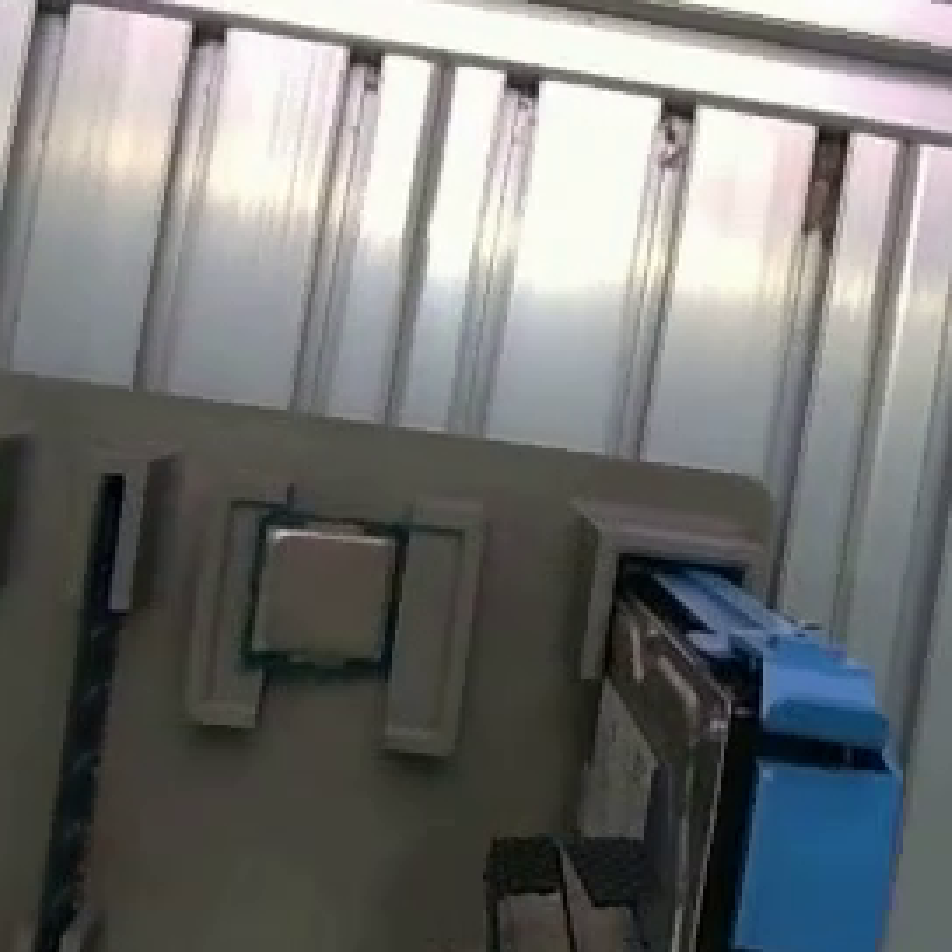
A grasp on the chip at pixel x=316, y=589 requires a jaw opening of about 0.032 m.
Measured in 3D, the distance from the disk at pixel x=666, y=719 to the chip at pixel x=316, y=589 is 0.122 m.
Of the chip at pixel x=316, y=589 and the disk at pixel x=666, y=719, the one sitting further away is the chip.
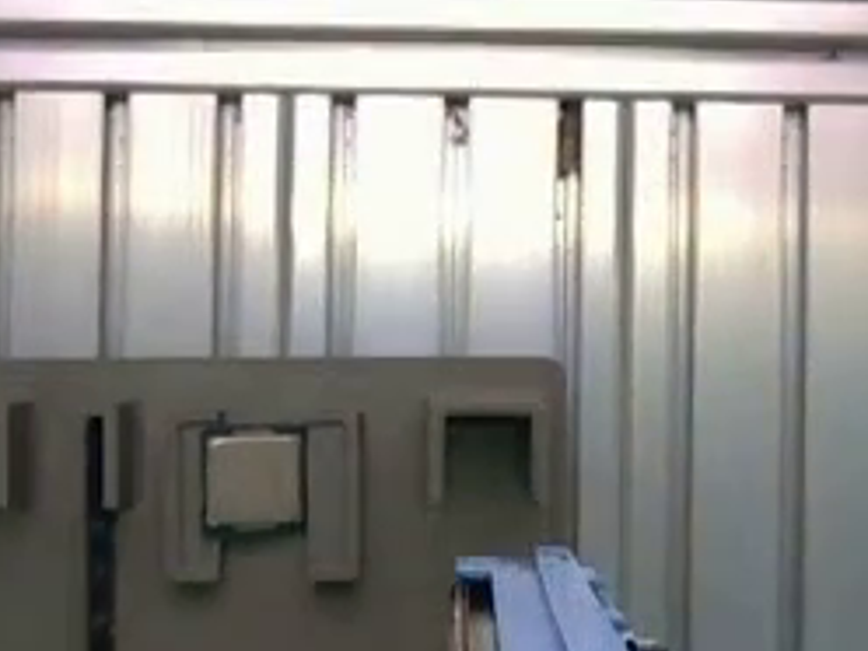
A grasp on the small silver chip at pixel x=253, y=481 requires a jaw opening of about 0.033 m.
